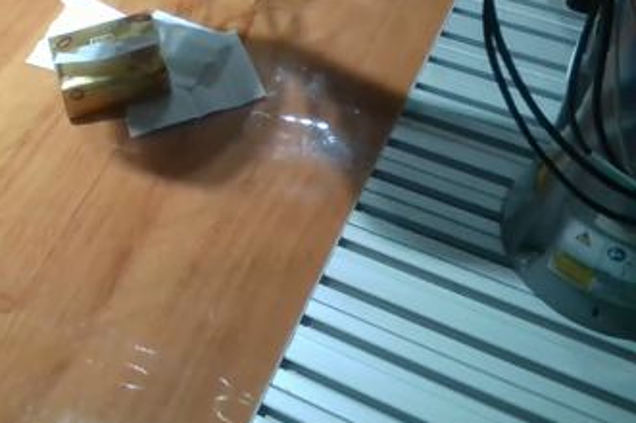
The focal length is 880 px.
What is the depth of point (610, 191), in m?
0.685
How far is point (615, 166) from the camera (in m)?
0.674
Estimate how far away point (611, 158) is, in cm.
67.6
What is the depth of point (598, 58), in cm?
70.6
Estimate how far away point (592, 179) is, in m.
0.695
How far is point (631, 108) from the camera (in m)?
0.673
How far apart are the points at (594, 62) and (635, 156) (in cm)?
8.5
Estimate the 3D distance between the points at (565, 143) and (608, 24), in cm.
10.2
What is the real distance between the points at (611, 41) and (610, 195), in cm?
12.1
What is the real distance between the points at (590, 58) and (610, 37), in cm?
2.4
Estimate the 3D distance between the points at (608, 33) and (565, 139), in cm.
9.1
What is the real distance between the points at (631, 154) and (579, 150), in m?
0.043
